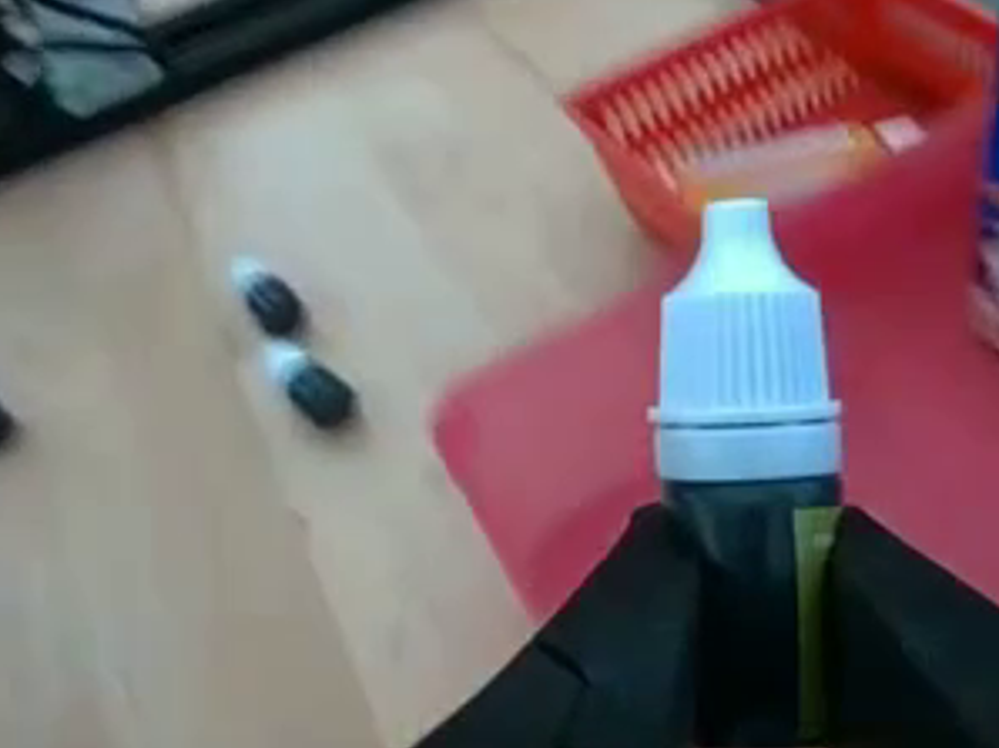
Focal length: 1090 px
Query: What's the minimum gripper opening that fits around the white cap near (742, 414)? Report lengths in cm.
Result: 1.4 centimetres
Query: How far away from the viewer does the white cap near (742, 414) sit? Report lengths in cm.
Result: 9.3 centimetres
